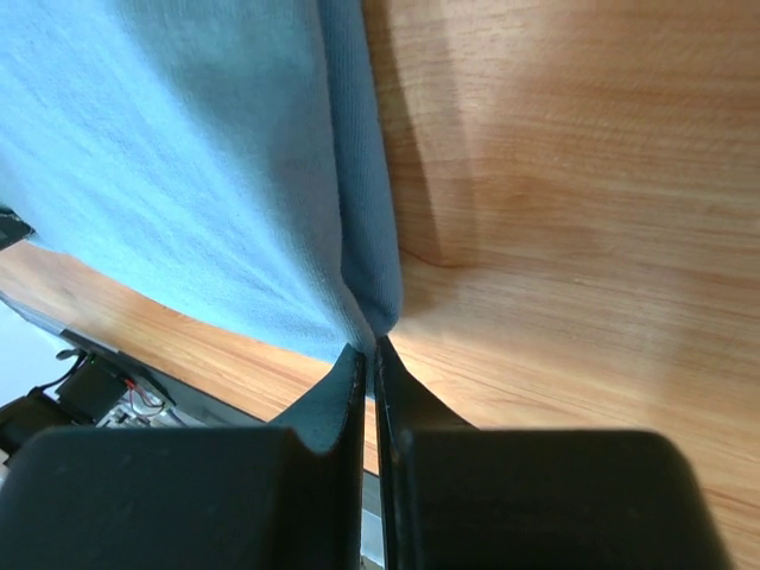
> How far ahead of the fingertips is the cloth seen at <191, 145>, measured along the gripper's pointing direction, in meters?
0.025 meters
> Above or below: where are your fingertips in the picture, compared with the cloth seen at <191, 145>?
below
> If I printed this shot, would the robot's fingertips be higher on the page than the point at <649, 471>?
yes
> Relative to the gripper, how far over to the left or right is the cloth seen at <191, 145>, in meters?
left by 0.047 meters
